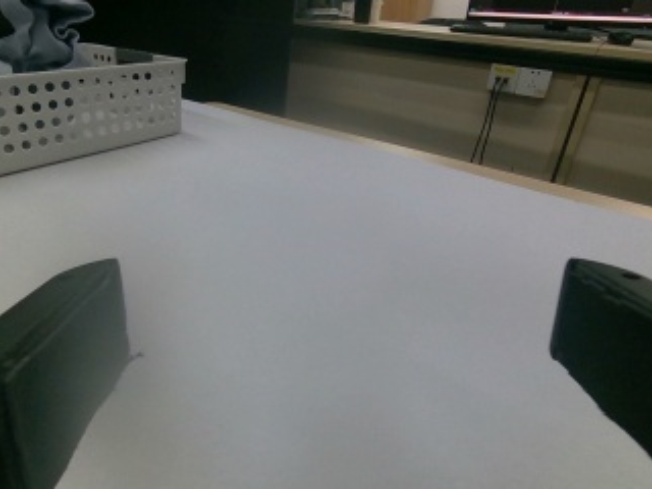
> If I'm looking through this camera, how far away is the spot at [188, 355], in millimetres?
~209 mm
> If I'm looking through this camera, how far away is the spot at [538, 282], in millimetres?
~294 mm
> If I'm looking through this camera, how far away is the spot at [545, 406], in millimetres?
~202 mm
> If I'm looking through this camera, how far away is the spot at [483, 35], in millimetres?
~1326 mm
